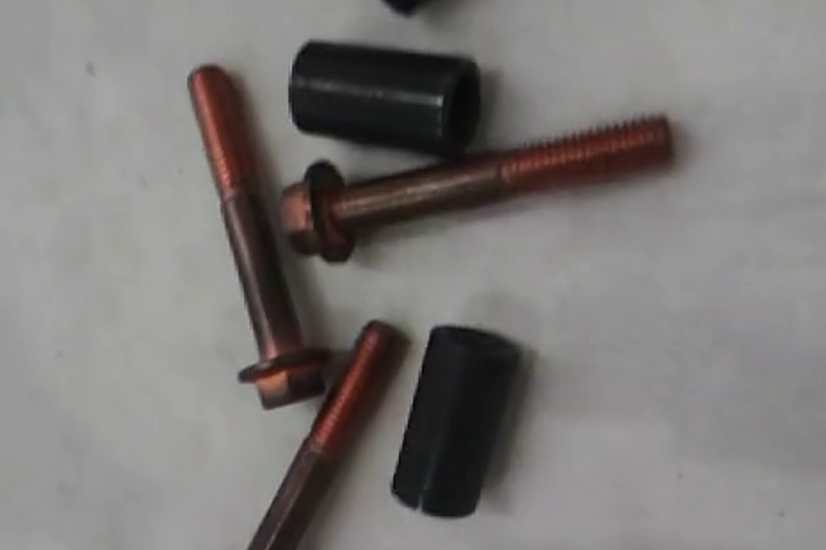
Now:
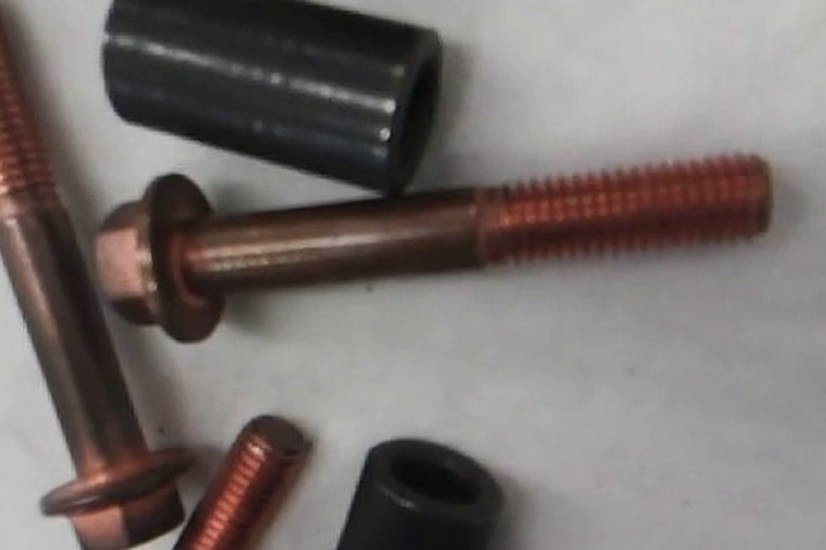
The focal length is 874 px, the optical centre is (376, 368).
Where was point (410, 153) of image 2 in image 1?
[462, 134]
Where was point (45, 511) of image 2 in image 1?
[240, 380]
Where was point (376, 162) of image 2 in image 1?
[437, 137]
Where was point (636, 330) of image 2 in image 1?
[616, 248]
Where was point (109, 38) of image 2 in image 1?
[292, 81]
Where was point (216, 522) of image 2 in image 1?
[344, 389]
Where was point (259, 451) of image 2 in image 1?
[372, 339]
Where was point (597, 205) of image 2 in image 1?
[567, 154]
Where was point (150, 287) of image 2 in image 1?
[310, 225]
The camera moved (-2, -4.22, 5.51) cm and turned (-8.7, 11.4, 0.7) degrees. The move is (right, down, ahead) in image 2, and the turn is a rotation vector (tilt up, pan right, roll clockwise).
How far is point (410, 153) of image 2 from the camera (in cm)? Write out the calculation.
Same point in image 1: (462, 134)
Lens distortion: small
With the camera's turn undone = (462, 134) rotated by (8.7, -11.4, -0.7) degrees = (283, -16)
Shift in y = -16 - 153 = -169 px
Pixels from centre = -16 - 368 = -384 px
Depth = (focal length · move down - pixels from centre · move ahead) / shift = (874 · (-4.22) - (-384) · 5.51) / (-169) = (-3688.28 - (-2115.84)) / (-169) = -1572.44 / (-169) = 9.3 cm
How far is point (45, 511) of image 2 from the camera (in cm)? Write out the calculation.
Same point in image 1: (240, 380)
Lens distortion: small
With the camera's turn undone = (240, 380) rotated by (8.7, -11.4, -0.7) degrees = (50, 246)
Shift in y = 246 - 511 = -265 px
Pixels from centre = 246 - 368 = -122 px
Depth = (focal length · move down - pixels from centre · move ahead) / shift = (874 · (-4.22) - (-122) · 5.51) / (-265) = (-3688.28 - (-672.22)) / (-265) = -3016.06 / (-265) = 11.4 cm
